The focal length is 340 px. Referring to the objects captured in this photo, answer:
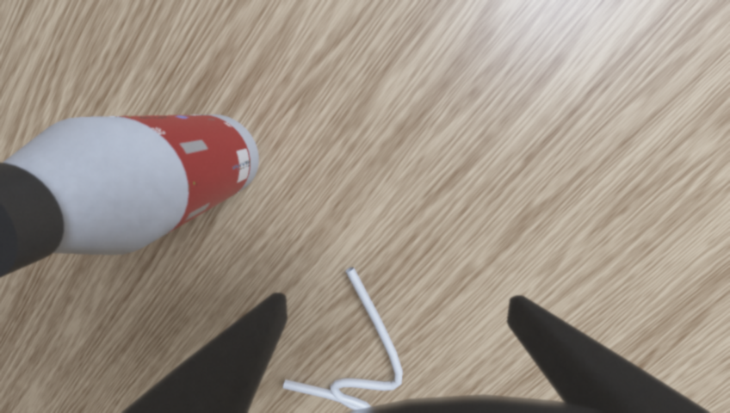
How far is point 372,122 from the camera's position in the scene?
21.2 centimetres

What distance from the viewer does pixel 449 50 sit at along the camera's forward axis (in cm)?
19.9

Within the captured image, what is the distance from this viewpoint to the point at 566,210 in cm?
22.3

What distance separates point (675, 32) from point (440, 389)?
28.1 cm

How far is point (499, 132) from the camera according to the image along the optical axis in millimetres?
211

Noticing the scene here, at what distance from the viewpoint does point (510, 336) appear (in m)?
0.250

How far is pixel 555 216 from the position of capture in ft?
0.735

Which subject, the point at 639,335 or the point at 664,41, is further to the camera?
the point at 639,335

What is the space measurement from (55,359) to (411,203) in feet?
1.027

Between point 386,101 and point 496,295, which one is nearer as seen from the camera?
point 386,101

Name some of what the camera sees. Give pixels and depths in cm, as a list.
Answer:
- bottle (117,182): 11.1 cm

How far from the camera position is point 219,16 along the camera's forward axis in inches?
7.84

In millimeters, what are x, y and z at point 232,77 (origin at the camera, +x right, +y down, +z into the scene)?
(-82, -80, 208)

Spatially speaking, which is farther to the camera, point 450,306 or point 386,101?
point 450,306

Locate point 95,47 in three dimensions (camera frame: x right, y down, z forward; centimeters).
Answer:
(-16.5, -9.8, 20.7)

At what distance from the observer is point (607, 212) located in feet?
0.728

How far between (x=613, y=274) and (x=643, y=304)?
0.034 metres

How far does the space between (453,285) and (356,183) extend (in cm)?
10.1
